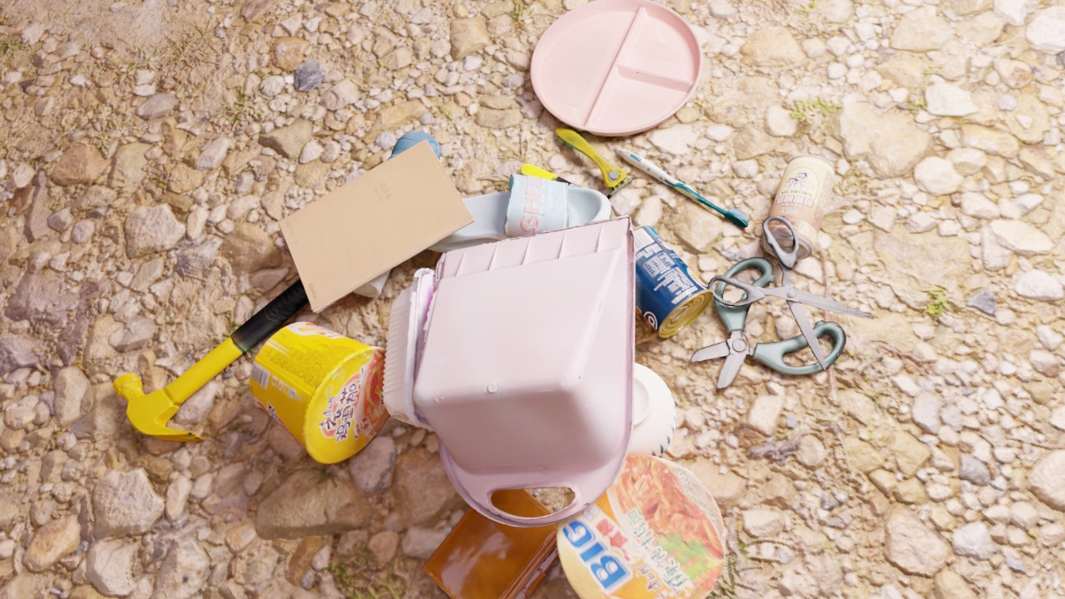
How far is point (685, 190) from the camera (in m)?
0.939
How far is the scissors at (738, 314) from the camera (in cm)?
85.2
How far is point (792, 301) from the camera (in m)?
0.827
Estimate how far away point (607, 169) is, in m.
0.964
